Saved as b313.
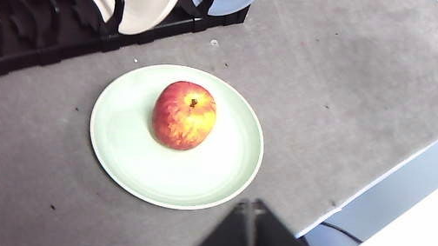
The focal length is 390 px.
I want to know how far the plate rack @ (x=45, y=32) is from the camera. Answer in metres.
0.485

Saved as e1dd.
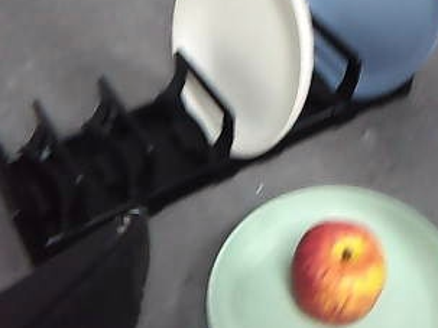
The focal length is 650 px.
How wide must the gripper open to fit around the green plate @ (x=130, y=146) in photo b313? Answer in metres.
0.201

